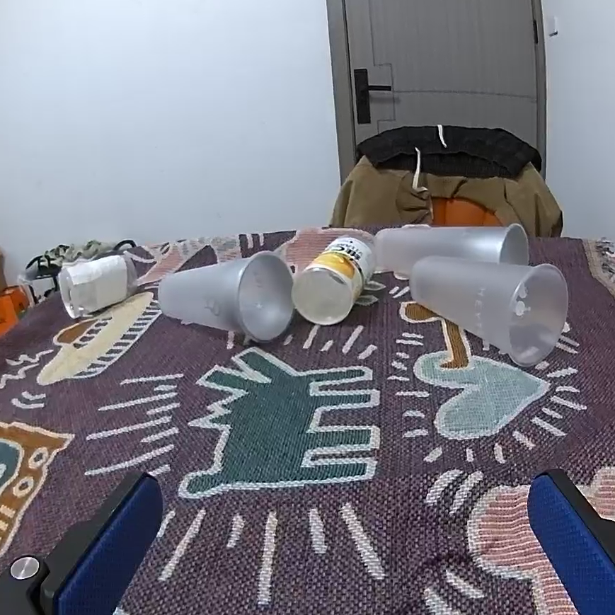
Based on this photo, what's the distance between the white bottle at (328,288) and the patterned cloth at (347,582) in centimetres? A rough figure will do.
28
Verify: width of the white bottle at (328,288) > 3 centimeters?
yep
What depth does the camera see the white bottle at (328,288) at in centimetres? A rough figure will do.
42
Checking: how far is the patterned cloth from my camera right now in centimetres? A rough figure will do.
20
